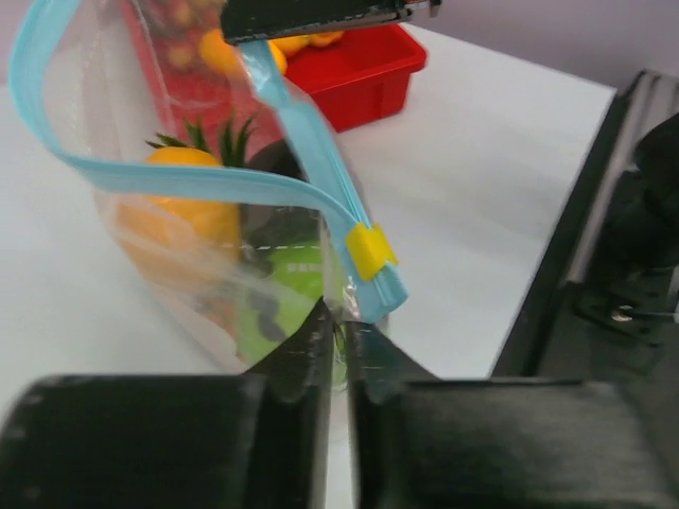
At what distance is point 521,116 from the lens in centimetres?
51.5

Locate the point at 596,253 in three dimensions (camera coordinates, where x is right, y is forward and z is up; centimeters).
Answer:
(24.2, 39.3, 0.4)

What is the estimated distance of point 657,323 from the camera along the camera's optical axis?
35.3 centimetres

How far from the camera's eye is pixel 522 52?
63.0 centimetres

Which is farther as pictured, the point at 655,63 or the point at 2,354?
the point at 655,63

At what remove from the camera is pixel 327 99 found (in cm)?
45.2

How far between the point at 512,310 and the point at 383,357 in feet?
1.043

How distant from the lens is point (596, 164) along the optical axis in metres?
0.467

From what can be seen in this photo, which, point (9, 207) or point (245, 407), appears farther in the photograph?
point (9, 207)

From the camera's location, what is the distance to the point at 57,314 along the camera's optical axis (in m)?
0.376

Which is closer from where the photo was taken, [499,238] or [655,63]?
[499,238]

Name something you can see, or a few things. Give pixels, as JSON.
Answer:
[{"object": "green round fruit", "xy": [279, 301]}, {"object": "orange pineapple", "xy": [180, 217]}, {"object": "yellow slider", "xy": [371, 251]}, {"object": "zipper", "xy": [212, 182]}]

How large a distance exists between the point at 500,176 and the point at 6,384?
1.674ft

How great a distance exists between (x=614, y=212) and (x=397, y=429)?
1.555ft

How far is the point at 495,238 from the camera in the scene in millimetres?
416

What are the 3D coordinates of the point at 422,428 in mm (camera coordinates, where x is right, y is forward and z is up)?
(6, 32, -13)

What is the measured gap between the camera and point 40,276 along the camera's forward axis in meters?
0.399

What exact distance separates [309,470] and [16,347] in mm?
414
